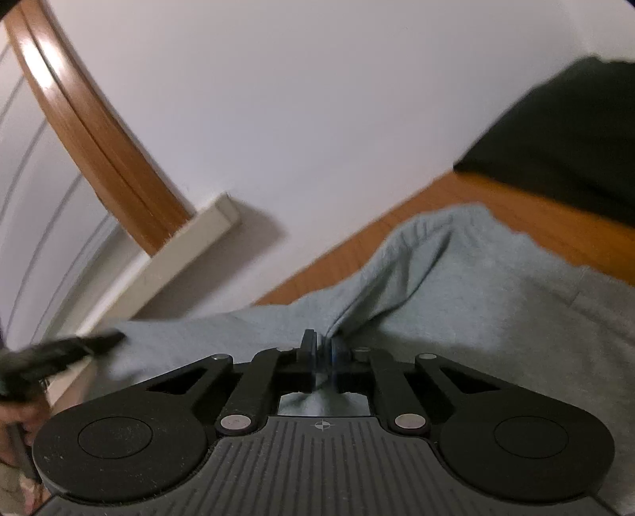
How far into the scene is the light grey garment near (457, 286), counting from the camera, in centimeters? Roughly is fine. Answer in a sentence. From the viewpoint of this photo, the light grey garment near (457, 286) is 14 centimeters away.
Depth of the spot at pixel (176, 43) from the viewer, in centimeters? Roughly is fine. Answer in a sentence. From the lens, the spot at pixel (176, 43) is about 20 centimeters away.
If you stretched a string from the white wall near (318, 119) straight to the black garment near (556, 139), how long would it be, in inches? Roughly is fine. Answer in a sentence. Going straight from the white wall near (318, 119) to the black garment near (556, 139) covers 8 inches.
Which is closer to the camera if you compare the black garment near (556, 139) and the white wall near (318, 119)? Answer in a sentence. Comparing how far the black garment near (556, 139) and the white wall near (318, 119) are from the camera, the nearer is the black garment.
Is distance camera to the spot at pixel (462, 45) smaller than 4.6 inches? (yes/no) no
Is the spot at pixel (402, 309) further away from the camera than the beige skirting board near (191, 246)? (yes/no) no
